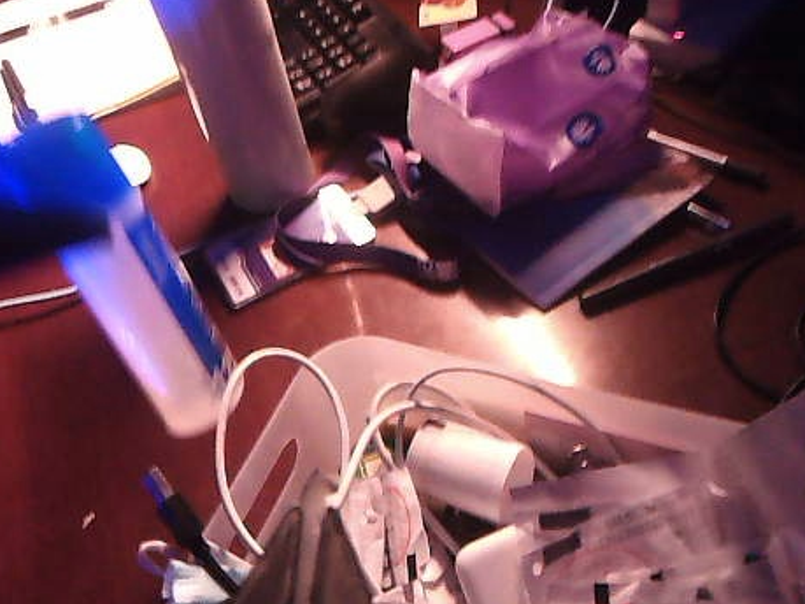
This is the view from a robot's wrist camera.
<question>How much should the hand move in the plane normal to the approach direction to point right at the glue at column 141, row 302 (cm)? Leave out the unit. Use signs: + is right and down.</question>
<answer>(-9.4, 11.7)</answer>
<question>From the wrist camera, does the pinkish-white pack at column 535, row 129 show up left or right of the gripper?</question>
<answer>right</answer>
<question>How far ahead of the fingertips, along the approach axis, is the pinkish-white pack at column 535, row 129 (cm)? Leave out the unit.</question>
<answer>37.9</answer>
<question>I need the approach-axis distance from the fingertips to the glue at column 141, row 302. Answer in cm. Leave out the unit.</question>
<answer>19.0</answer>
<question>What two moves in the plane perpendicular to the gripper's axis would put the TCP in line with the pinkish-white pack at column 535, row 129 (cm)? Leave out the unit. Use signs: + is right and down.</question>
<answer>(9.1, 12.9)</answer>
